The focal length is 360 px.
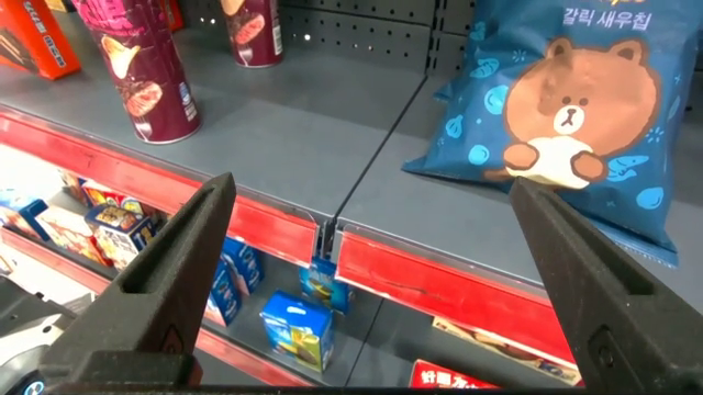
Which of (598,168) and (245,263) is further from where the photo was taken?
(245,263)

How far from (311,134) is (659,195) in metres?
0.29

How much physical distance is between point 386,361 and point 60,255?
2.332 ft

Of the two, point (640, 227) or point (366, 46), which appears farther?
point (366, 46)

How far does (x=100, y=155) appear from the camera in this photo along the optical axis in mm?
363

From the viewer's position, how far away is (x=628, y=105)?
21.8cm

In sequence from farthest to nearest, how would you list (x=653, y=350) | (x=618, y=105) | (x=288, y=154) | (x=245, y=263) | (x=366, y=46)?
(x=245, y=263)
(x=366, y=46)
(x=288, y=154)
(x=618, y=105)
(x=653, y=350)

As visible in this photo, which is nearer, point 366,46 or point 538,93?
point 538,93

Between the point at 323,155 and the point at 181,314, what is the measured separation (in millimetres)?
272

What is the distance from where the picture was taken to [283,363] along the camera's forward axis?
58.9cm

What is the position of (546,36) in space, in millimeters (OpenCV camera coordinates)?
(128, -107, 232)

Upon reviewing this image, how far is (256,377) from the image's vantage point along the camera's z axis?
0.62 meters

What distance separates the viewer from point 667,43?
203 mm

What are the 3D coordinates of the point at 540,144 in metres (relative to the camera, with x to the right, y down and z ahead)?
(0.132, -0.038, 0.246)

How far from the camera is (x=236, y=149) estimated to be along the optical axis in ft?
1.16

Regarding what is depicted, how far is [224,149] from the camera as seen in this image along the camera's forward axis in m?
0.35

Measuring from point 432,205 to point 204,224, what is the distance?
22.7 centimetres

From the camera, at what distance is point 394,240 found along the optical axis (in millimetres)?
270

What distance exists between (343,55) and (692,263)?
43.4 centimetres

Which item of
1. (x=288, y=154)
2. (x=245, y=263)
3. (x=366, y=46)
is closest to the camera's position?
(x=288, y=154)

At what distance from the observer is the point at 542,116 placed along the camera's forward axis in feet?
0.80

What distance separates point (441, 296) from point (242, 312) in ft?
1.58

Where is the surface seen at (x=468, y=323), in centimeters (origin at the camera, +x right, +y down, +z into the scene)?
(8.6, 9.1, 26.1)
